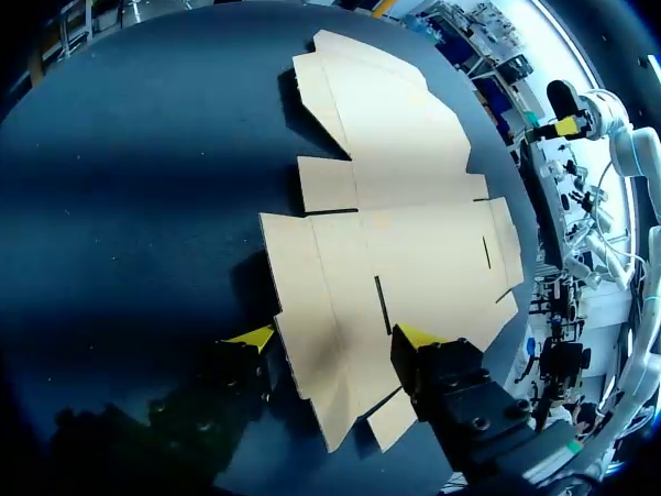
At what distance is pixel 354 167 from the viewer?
166mm

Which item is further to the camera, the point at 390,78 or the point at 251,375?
the point at 390,78

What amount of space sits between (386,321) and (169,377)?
5.61 inches

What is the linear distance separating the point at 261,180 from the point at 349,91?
0.13 metres

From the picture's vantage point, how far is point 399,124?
207mm

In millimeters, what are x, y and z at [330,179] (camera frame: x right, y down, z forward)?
(0, -46, 153)

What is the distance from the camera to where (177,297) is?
100 mm

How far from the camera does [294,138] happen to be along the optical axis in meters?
0.15

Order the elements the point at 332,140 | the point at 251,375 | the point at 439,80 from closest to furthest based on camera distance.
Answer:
the point at 251,375, the point at 332,140, the point at 439,80

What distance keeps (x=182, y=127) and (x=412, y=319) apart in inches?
8.47

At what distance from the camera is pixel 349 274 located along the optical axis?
5.76 inches

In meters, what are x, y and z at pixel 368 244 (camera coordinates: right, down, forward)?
(0.026, -0.002, 0.158)

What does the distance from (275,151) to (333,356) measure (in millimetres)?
133

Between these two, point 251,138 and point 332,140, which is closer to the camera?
point 251,138

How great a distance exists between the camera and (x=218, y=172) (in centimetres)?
12.1

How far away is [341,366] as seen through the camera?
0.414 feet

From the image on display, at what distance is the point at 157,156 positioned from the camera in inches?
4.06

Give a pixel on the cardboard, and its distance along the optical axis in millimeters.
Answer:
[393, 205], 178 millimeters
